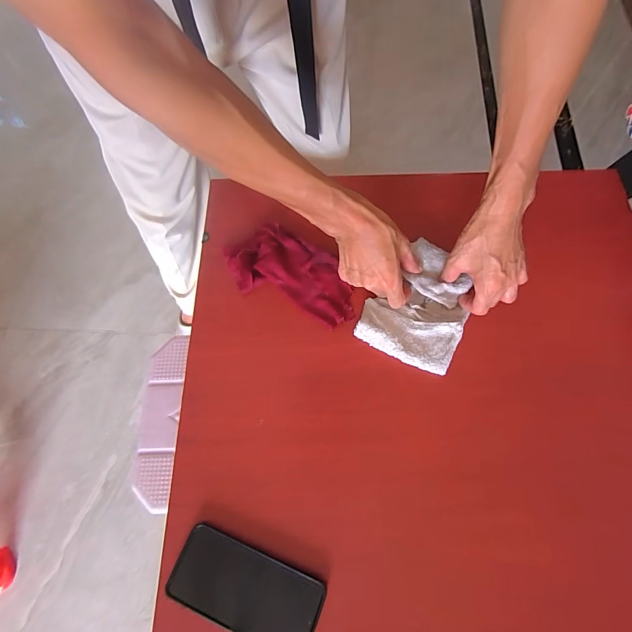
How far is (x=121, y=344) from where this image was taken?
1122mm

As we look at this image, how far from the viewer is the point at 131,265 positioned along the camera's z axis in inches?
48.44

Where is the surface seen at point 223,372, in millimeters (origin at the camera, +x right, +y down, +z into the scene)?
(-128, 80, 501)

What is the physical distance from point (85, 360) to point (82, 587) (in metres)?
0.585

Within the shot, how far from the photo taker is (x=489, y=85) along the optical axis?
4.879ft

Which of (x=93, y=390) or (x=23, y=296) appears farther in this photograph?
(x=23, y=296)

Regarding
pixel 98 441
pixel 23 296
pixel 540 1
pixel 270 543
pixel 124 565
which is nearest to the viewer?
pixel 540 1

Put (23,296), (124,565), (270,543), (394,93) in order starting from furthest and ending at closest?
(394,93) > (23,296) > (124,565) > (270,543)

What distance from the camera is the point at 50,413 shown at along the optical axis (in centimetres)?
105.1

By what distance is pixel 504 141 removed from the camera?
371mm

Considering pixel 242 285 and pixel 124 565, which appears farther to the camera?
pixel 124 565

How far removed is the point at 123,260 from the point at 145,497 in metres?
0.934

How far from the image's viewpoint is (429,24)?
1673 millimetres

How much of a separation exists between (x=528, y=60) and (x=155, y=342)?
44.17 inches

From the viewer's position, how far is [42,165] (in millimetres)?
1382

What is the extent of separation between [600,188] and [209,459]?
2.450 ft

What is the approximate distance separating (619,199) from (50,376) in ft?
4.713

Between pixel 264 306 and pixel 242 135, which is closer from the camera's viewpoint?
pixel 242 135

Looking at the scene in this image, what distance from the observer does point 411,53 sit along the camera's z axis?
164.9cm

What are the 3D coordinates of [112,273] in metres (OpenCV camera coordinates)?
(-0.670, -0.136, 1.213)

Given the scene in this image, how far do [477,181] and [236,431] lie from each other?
20.88 inches

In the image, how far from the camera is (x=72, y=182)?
4.451ft

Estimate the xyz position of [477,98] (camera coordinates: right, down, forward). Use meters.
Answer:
(0.648, -0.868, 1.436)
